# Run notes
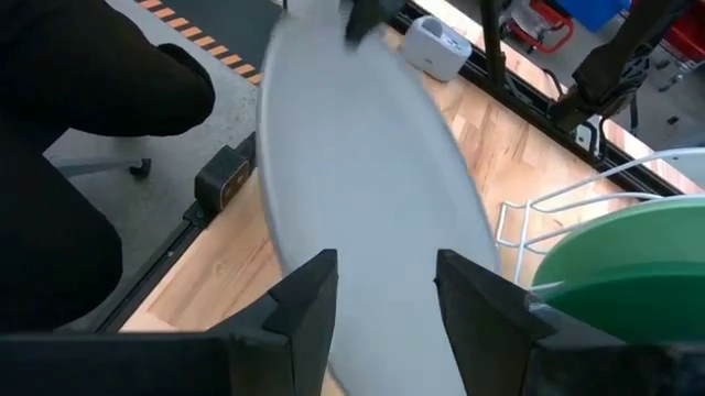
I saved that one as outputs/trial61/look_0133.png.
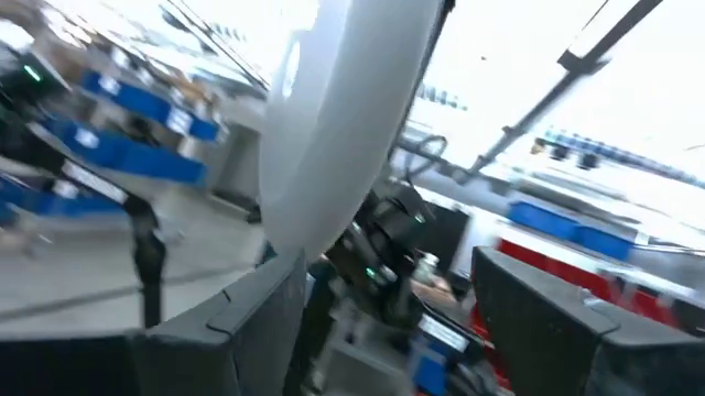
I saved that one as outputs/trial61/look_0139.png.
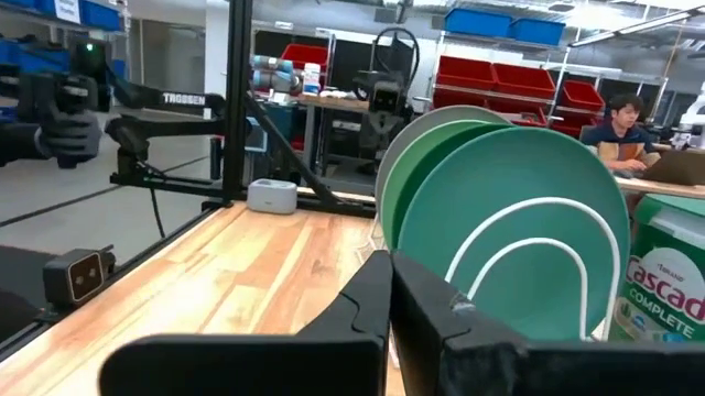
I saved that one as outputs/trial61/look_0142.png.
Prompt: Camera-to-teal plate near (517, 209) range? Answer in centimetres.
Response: Looks like 29.3 centimeters.

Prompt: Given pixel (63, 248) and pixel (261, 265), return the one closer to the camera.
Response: Pixel (261, 265), by the look of it.

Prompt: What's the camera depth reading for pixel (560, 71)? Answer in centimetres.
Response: Estimated at 345.6 centimeters.

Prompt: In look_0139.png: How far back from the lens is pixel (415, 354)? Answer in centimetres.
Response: Around 246.3 centimeters.

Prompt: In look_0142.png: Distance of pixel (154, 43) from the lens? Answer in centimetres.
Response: Maybe 457.7 centimeters.

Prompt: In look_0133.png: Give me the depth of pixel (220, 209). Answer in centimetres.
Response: It's 34.2 centimeters away.

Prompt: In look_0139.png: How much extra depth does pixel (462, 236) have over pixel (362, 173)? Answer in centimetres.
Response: Roughly 396.4 centimeters farther from the camera.

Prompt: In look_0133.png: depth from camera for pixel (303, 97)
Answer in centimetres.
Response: 20.0 centimeters or so.

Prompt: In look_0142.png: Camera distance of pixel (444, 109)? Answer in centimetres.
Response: It's roughly 49.2 centimeters from the lens.

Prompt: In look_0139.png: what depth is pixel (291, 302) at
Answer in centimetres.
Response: The depth is 8.9 centimeters.

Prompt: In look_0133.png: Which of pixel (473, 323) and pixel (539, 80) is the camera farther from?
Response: My answer is pixel (539, 80).

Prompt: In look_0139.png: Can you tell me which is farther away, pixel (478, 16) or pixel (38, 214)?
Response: That would be pixel (38, 214).

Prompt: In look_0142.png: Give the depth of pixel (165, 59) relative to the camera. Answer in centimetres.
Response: 462.9 centimeters from the camera.

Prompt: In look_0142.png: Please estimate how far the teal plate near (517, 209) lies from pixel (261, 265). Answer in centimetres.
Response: Best guess: 36.7 centimeters.

